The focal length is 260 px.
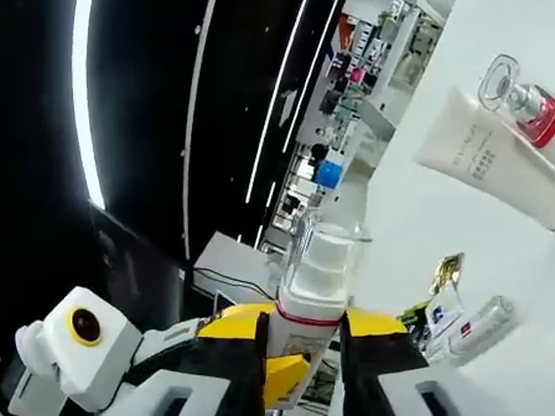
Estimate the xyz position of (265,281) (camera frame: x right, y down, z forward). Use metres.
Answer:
(-0.213, 1.253, 4.328)

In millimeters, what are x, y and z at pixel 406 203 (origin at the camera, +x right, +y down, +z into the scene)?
(333, -9, 617)

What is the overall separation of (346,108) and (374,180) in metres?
4.157

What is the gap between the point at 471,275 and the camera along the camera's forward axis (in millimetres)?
267

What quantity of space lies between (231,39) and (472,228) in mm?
3285

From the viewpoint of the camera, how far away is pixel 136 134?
2.230 m

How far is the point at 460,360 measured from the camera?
0.691 ft

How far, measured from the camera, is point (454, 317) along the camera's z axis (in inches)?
10.39

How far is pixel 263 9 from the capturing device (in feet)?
9.195

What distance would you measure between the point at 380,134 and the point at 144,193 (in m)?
2.539

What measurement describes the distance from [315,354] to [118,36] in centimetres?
233.1

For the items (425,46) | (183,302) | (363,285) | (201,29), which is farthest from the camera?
(425,46)

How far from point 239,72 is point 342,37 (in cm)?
297.2

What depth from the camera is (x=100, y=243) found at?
25.39 inches

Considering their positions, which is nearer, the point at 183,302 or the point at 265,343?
the point at 265,343

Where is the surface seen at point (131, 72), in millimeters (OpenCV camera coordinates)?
(-1293, -1141, 1784)

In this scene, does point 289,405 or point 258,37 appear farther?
point 258,37

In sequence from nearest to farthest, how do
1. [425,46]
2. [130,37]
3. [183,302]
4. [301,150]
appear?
[183,302]
[130,37]
[425,46]
[301,150]

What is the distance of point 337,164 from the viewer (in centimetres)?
297.2

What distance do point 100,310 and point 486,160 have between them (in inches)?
11.02

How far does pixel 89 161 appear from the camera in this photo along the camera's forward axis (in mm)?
1471

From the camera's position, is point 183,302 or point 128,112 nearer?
point 183,302

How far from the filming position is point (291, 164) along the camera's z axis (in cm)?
540.4
